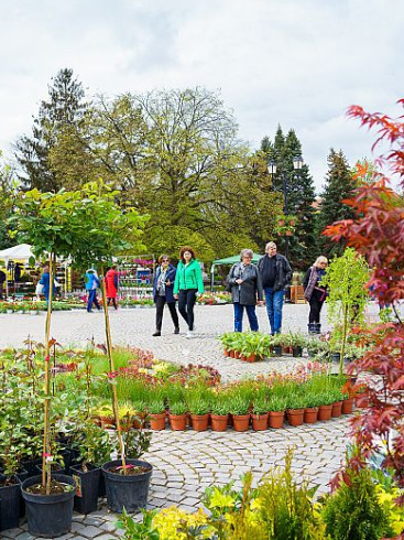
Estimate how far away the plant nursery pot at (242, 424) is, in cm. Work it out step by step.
Edge pixels: (232, 422), (249, 422)
Physical size ≈ 17.4 cm
Apparent size = 249 − 232 = 17 px
Focal length ≈ 600 px
Distance from the camera = focal length × physical size / apparent size = 600 × 17.4 / 17 = 614.1 cm
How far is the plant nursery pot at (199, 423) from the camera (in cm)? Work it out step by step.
Edge pixels: (190, 421), (209, 421)
Physical size ≈ 18.6 cm
Apparent size = 209 − 190 = 19 px
Distance from the camera = focal length × physical size / apparent size = 600 × 18.6 / 19 = 587.4 cm
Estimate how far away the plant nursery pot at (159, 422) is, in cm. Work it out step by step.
Edge pixels: (158, 413), (158, 431)
Physical size ≈ 18.0 cm
Apparent size = 431 − 413 = 18 px
Distance from the camera = focal length × physical size / apparent size = 600 × 18.0 / 18 = 600.0 cm
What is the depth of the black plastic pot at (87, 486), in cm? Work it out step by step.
Edge pixels: (80, 465), (82, 514)
Physical size ≈ 33.2 cm
Apparent size = √((82 − 80)² + (514 − 465)²) = 49 px
Distance from the camera = focal length × physical size / apparent size = 600 × 33.2 / 49 = 406.5 cm
